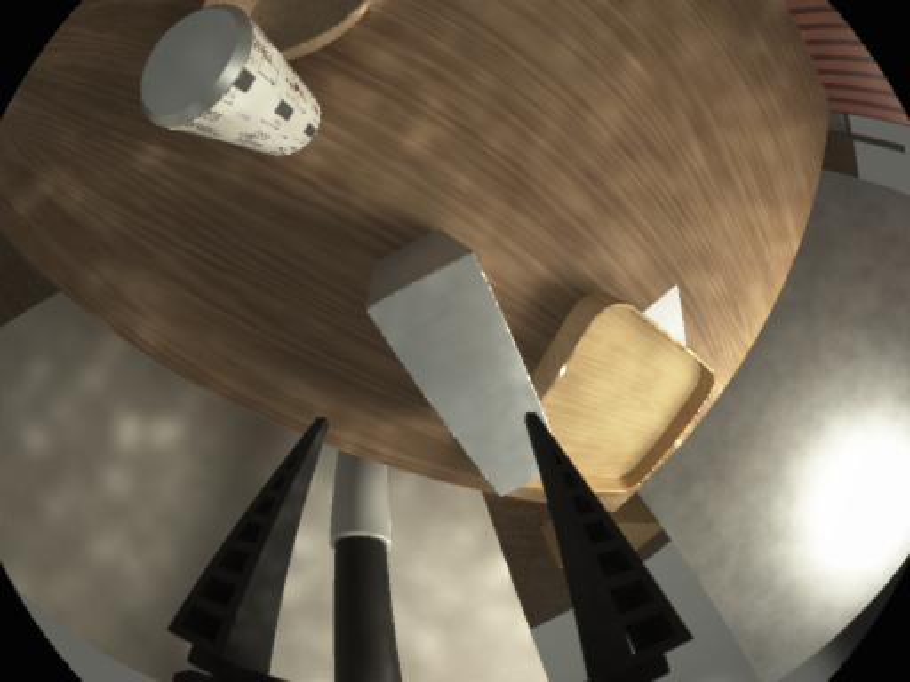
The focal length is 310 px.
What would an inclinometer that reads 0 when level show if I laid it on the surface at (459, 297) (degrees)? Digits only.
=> 0
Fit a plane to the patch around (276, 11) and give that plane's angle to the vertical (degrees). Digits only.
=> 90
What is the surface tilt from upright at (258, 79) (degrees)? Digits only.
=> 0
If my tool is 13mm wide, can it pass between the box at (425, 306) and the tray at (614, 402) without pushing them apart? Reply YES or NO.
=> NO
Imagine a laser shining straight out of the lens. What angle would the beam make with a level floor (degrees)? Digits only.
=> 62
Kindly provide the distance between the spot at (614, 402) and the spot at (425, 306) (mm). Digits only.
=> 304
